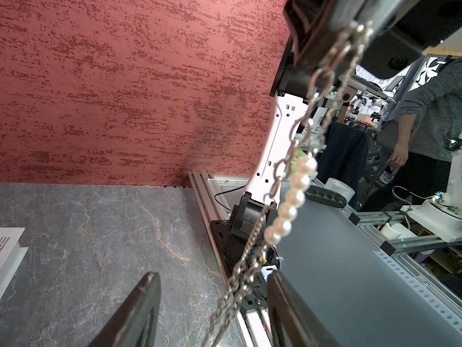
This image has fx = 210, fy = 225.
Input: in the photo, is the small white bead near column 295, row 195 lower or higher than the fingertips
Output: The small white bead near column 295, row 195 is higher in the photo.
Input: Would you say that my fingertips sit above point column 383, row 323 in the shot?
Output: Yes.
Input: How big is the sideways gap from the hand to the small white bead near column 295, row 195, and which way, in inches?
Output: It comes to 1.0 inches to the right.
